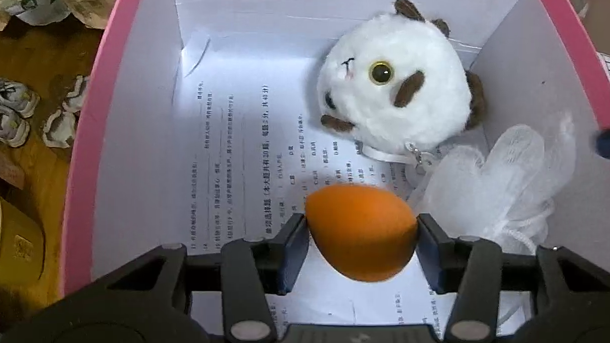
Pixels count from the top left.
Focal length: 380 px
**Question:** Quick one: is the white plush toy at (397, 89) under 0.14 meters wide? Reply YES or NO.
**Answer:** YES

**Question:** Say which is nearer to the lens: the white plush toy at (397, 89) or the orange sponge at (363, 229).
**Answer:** the orange sponge

